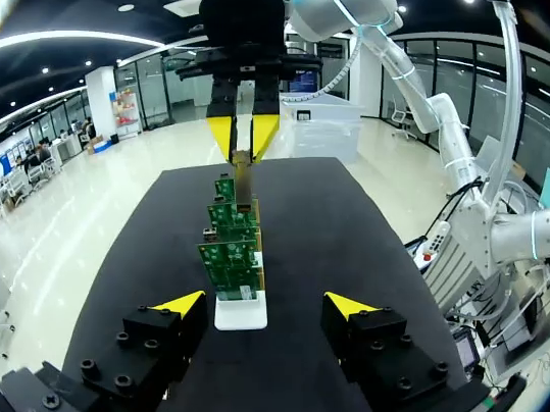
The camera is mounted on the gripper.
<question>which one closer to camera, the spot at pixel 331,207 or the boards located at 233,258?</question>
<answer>The boards located at 233,258.</answer>
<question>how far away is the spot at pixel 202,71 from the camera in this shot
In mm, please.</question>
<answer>Around 168 mm.</answer>
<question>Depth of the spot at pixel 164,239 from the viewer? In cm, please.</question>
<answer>Around 44.7 cm.</answer>
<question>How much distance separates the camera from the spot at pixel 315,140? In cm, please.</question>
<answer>Around 233.4 cm.</answer>
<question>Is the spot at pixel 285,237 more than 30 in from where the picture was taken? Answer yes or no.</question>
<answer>No.</answer>
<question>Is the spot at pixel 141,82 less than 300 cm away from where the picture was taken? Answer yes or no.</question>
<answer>No.</answer>
